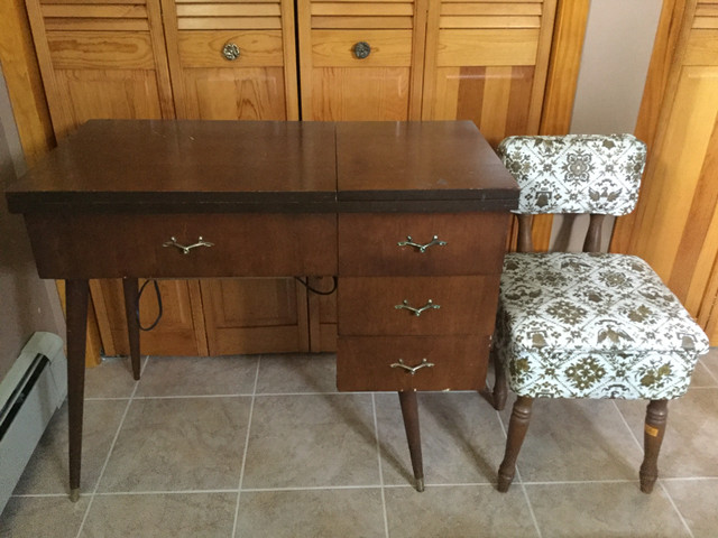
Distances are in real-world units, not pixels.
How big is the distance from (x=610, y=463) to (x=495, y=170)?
0.86 metres

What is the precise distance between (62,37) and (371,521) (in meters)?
1.35

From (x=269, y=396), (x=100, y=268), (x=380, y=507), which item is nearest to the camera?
(x=100, y=268)

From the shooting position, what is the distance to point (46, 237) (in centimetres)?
117

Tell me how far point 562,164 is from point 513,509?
2.73 feet

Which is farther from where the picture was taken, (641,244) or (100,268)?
(641,244)

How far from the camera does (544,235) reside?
70.9 inches

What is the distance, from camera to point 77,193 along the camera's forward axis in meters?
1.12

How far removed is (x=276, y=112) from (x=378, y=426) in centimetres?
88

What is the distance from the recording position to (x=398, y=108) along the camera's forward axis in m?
1.63

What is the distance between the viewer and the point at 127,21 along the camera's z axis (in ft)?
4.89

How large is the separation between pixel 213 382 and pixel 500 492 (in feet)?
2.86

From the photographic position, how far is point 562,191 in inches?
61.4

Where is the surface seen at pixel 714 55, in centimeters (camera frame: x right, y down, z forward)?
(90, -54, 159)

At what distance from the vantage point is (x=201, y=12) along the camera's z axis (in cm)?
149

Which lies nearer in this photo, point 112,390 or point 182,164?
point 182,164

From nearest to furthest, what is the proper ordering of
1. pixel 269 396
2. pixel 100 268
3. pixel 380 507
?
pixel 100 268 → pixel 380 507 → pixel 269 396

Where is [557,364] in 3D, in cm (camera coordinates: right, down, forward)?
(42, 20, 134)

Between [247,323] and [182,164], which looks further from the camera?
[247,323]

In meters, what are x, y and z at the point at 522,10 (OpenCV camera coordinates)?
(0.40, -0.63, 1.53)

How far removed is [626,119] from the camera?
65.0 inches

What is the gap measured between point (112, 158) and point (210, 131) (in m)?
0.25

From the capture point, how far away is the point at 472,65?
1581mm
